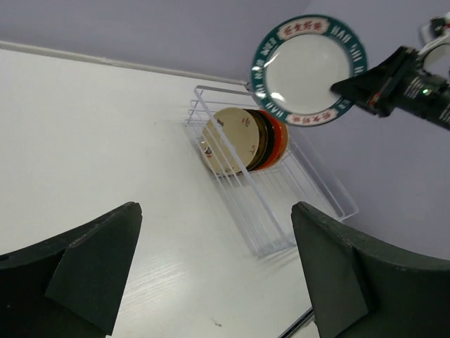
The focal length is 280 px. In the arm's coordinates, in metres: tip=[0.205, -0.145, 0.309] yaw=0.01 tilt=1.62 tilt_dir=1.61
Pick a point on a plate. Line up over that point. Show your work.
Plate: at (311, 52)
Where the gripper would land: (99, 329)
Gap right in the picture ≈ 0.182 m
Gap up in the picture ≈ 0.398 m
Picture right, in the arm's axes = (cos(yaw), sin(yaw)) = (cos(0.01), sin(0.01)) = (1.000, 0.010)
Picture up, in the arm's axes = (-sin(yaw), cos(yaw)) = (-0.010, 1.000)
Move = gap right * picture right + gap up * picture up = 0.182 * (1.000, 0.010) + 0.398 * (-0.010, 1.000) = (0.178, 0.400) m
Goal = tip + move = (0.205, -0.145) + (0.178, 0.400) = (0.383, 0.255) m
Distance to move = sqrt(0.178^2 + 0.400^2) = 0.438 m
Lined up already (within 0.02 m)? 0.438 >= 0.02, so no
